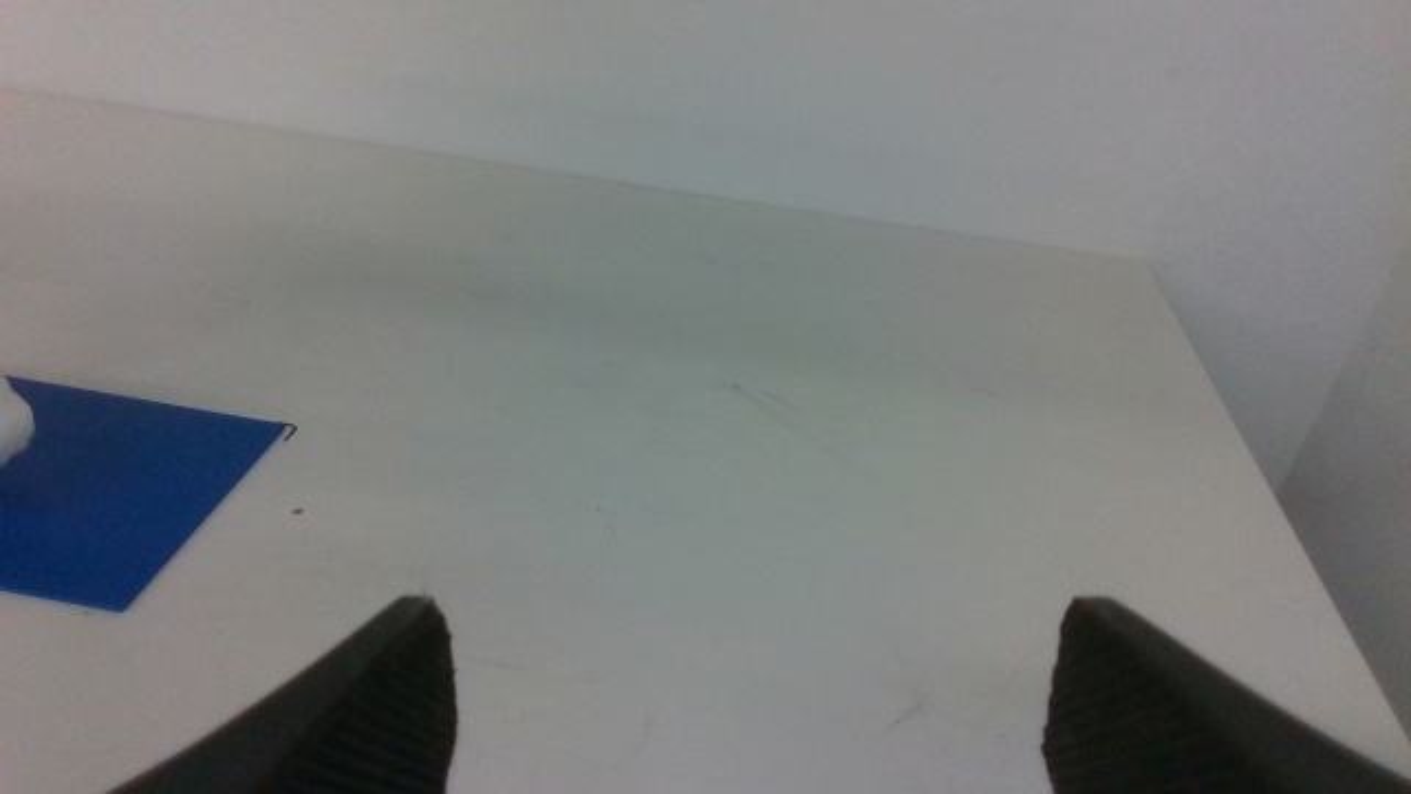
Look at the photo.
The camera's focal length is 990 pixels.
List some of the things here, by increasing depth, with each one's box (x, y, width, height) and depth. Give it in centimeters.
blue mat: [0, 377, 287, 234], 32.8 cm
white object: [0, 95, 1411, 699], 36.4 cm

